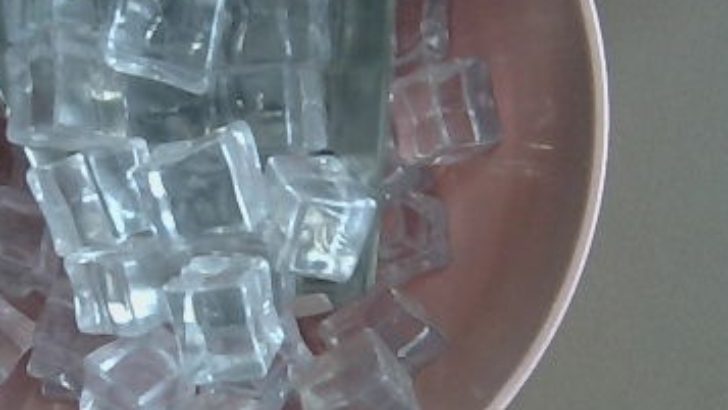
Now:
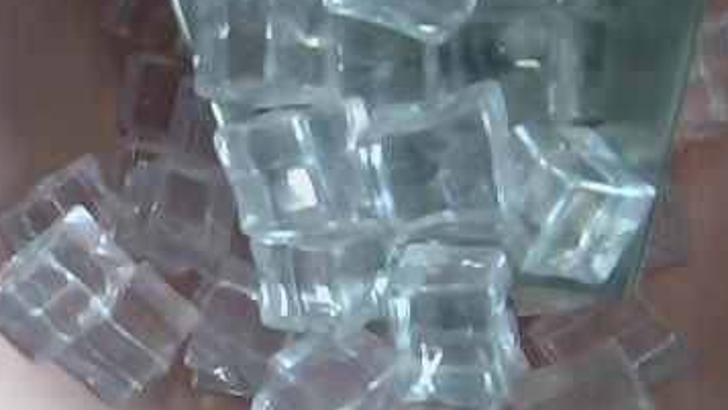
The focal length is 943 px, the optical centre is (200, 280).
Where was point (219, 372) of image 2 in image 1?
[61, 380]
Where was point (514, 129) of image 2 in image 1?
[267, 159]
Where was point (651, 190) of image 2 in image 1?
[372, 202]
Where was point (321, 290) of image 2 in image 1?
[122, 299]
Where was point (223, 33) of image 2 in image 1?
[28, 90]
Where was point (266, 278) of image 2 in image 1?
[79, 292]
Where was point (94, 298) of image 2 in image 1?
out of view
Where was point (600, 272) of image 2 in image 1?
[345, 272]
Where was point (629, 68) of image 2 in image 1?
[352, 107]
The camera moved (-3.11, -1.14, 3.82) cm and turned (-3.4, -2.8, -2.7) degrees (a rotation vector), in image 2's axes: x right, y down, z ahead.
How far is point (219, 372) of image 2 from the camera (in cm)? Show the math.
In image 1: (61, 380)
Lens distortion: small
With the camera's turn undone = (61, 380) rotated by (3.4, 2.8, 2.7) degrees = (105, 318)
Parallax in x = 105 − 219 = -114 px
Pixels from centre = 105 − 200 = -95 px
Depth = (focal length × move right − pixels from centre × move ahead) ÷ parallax = (943 × (-3.11) − (-95) × 3.82) ÷ (-114) = (-2932.73 − (-362.9)) ÷ (-114) = -2569.83 ÷ (-114) = 22.5 cm
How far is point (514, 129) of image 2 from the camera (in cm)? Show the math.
In image 1: (267, 159)
Lens distortion: small
With the camera's turn undone = (267, 159) rotated by (3.4, 2.8, 2.7) degrees = (321, 105)
Parallax in x = 321 − 514 = -193 px
Pixels from centre = 321 − 200 = 121 px
Depth = (focal length × move right − pixels from centre × move ahead) ÷ parallax = (943 × (-3.11) − 121 × 3.82) ÷ (-193) = (-2932.73 − 462.22) ÷ (-193) = -3394.95 ÷ (-193) = 17.6 cm
